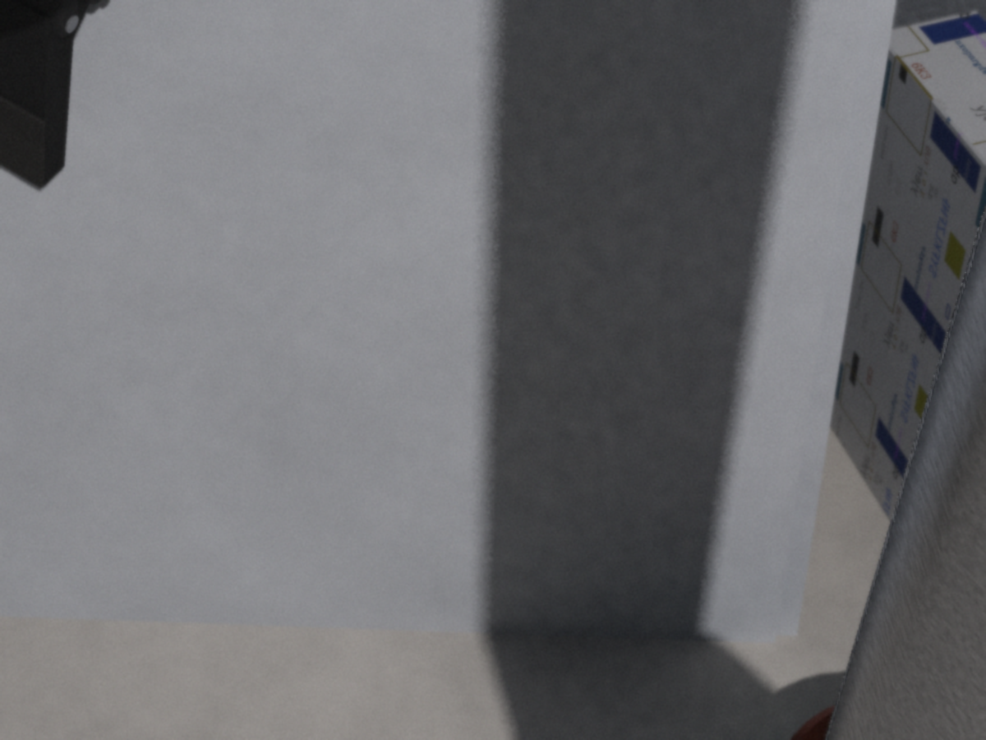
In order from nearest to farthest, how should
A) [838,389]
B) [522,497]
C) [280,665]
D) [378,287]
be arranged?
1. [378,287]
2. [522,497]
3. [280,665]
4. [838,389]

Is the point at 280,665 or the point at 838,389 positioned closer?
the point at 280,665

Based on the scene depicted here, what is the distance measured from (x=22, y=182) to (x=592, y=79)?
16.4 cm

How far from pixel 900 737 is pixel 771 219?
0.831ft

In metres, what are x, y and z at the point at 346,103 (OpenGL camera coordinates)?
(-0.039, 0.071, -0.490)

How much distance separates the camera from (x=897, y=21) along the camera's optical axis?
2002mm

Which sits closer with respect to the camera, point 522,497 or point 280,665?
point 522,497

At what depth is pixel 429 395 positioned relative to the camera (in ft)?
1.87

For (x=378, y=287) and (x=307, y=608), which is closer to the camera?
(x=378, y=287)

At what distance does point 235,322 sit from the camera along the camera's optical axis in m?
0.55

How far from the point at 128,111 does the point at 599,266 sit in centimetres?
13.8

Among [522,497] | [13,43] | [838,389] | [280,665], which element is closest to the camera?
[13,43]

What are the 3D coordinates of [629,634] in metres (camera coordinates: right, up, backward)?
(0.048, -0.093, -0.650)

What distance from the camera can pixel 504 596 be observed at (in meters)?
0.64

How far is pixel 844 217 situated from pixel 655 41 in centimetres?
8.2

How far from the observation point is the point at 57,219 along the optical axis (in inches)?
20.72

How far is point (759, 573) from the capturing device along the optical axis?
0.62 metres

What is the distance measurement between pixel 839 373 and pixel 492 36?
0.28 metres

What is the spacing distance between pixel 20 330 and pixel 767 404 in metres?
0.23

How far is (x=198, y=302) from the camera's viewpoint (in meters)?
0.55

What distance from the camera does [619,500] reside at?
1.965 feet

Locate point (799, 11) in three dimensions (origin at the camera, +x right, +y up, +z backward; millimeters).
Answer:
(77, 90, -461)

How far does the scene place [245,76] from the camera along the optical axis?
19.13 inches
